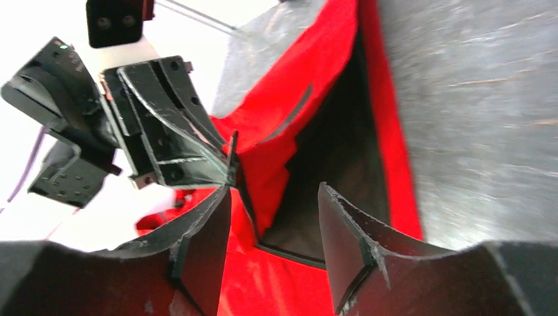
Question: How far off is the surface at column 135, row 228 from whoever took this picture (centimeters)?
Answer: ~83.5 centimeters.

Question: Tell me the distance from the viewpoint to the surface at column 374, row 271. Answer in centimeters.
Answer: ~6.4 centimeters.

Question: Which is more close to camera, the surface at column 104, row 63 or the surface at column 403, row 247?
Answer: The surface at column 403, row 247.

